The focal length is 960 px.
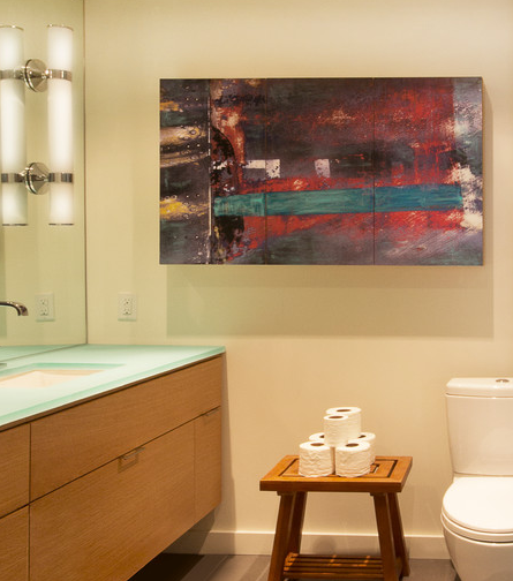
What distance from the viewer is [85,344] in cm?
388

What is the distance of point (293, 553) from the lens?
358 centimetres

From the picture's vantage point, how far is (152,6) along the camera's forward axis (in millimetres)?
3813

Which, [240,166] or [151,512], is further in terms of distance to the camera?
[240,166]

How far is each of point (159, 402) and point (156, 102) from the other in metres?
1.35

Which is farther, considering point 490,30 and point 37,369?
point 490,30

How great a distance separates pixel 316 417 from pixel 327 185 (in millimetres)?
906

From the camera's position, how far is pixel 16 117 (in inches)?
124

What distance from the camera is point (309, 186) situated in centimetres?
360

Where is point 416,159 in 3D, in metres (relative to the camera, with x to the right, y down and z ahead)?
(0.59, -0.48, 3.55)

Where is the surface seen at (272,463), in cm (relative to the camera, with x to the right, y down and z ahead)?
(6, 69, 379)

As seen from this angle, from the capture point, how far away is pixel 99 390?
2602 millimetres

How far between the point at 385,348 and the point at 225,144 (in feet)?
3.26

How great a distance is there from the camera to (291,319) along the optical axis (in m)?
3.75

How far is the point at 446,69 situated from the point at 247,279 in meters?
1.11

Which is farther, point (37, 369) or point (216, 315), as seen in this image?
point (216, 315)

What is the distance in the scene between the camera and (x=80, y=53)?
151 inches

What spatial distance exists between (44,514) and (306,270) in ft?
5.70

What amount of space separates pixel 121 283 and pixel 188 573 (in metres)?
1.16

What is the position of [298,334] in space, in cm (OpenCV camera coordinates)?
(16, 17, 375)

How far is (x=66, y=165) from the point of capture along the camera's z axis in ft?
11.5
